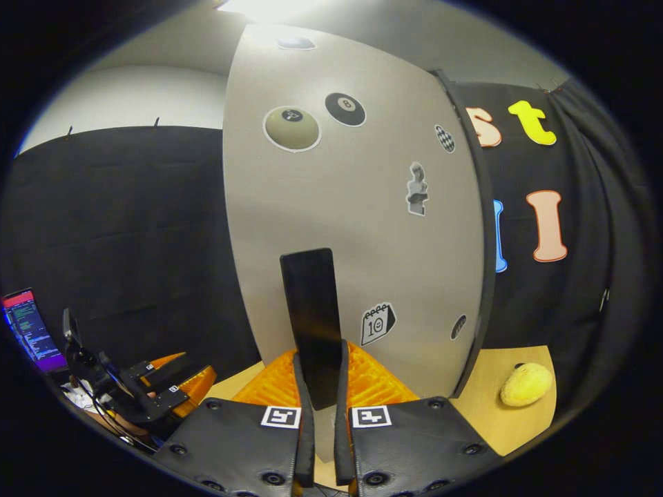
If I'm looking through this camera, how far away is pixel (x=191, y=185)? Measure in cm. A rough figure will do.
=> That's 87cm.
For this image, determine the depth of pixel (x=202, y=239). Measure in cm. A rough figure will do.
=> Estimated at 91cm.
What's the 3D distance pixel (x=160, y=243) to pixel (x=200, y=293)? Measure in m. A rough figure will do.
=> Looks like 0.33m.
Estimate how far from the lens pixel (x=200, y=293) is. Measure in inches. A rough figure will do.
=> Estimated at 35in.
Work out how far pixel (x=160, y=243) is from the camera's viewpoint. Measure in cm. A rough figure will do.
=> That's 79cm.
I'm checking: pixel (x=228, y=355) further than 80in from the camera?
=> No
